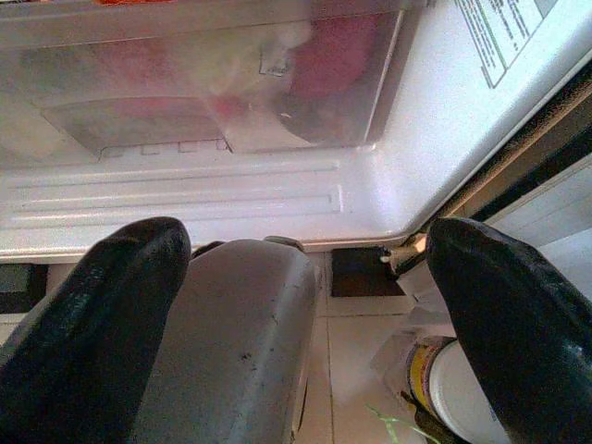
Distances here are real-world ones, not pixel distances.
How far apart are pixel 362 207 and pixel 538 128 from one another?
9.49 inches

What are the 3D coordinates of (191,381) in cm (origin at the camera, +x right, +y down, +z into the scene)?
(-2.8, 4.4, 10.1)

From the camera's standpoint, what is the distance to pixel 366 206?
42.6 centimetres

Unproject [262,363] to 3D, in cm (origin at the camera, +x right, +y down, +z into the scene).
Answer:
(-1.0, 4.3, 11.1)

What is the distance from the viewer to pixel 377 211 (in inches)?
16.64

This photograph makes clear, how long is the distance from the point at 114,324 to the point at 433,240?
7.8cm

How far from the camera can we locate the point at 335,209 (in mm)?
429

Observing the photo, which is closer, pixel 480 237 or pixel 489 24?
pixel 480 237

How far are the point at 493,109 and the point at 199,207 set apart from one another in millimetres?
303

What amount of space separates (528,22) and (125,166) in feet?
1.296

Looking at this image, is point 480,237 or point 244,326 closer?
point 480,237

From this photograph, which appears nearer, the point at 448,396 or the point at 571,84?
the point at 571,84

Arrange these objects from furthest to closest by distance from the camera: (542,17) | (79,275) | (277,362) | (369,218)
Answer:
(369,218) > (542,17) > (277,362) > (79,275)

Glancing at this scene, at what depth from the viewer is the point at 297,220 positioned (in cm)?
42.5

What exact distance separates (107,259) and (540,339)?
76 millimetres

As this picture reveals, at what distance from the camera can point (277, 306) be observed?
0.138 m

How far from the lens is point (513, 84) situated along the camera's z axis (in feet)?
0.616

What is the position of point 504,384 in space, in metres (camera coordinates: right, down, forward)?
(0.041, 0.033, 0.073)

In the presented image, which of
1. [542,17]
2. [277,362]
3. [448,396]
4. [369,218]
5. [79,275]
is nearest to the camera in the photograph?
[79,275]

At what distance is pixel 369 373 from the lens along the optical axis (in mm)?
565

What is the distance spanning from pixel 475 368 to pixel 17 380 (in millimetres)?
87

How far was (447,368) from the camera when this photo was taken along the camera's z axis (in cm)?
29.5

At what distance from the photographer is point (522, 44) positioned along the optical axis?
6.93 inches
